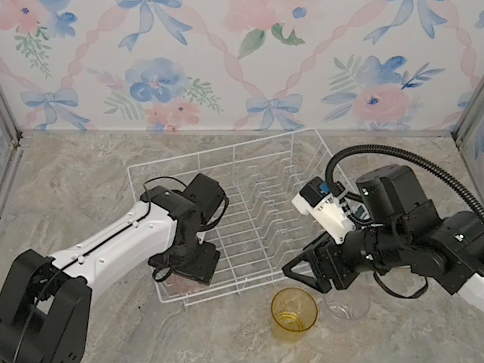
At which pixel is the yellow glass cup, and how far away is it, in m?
(293, 311), 0.912 m
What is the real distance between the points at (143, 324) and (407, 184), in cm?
57.7
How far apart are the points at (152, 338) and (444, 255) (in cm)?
57.6
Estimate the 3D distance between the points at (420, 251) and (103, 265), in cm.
35.1
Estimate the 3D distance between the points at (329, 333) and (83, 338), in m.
0.549
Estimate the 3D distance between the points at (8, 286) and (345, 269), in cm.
41.9
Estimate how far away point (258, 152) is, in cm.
119.4
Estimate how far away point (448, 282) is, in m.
0.511
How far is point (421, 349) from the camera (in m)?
0.882
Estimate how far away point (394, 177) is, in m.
0.550
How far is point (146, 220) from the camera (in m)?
0.606
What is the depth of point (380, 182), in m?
0.564
